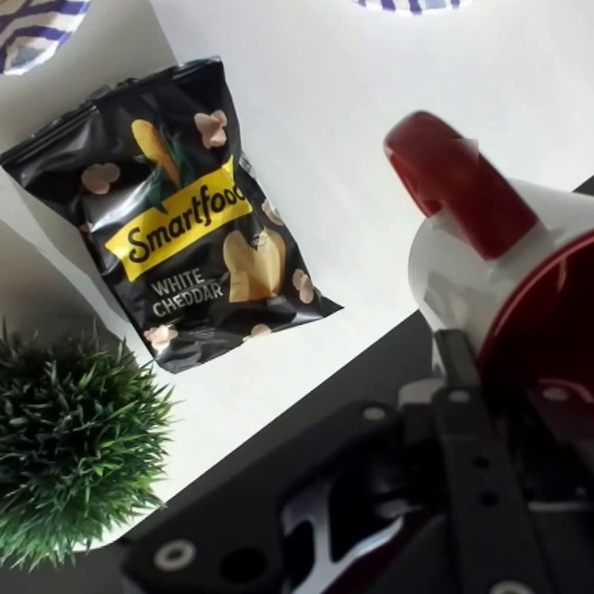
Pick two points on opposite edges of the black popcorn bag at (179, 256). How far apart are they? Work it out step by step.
True size: about 16.2 cm
Edge pixels: (100, 92), (226, 352)
Size in the image = sqrt((226 - 100)^2 + (352 - 92)^2) = 289 px
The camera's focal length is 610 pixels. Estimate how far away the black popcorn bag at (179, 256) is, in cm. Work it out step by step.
Distance from the camera = focal length * true size / size in the image = 610 * 16.2 / 289 = 34.2 cm
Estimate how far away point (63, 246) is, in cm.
35.2
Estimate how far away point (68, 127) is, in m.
0.30
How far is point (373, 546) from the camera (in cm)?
11.8
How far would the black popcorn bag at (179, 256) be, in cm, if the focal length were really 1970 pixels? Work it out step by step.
Distance from the camera = focal length * true size / size in the image = 1970 * 16.2 / 289 = 110.4 cm
